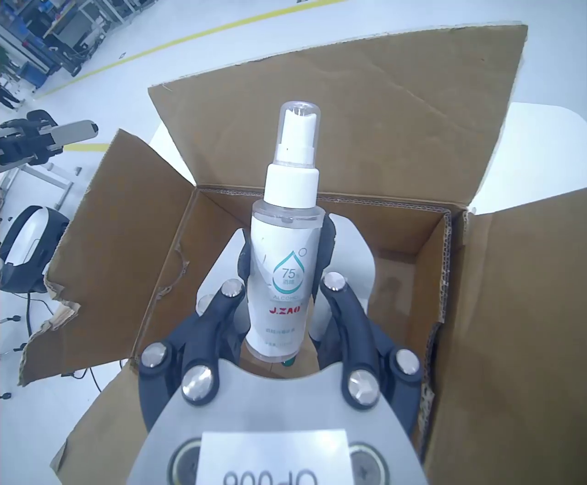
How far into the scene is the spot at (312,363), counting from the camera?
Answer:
31.0 cm.
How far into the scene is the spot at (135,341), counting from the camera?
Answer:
24.6 cm.
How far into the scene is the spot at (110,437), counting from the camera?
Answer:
19.3 cm.
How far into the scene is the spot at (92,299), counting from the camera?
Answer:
20.0 cm.
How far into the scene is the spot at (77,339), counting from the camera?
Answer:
19.2 cm.
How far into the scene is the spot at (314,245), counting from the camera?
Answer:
11.5 cm.
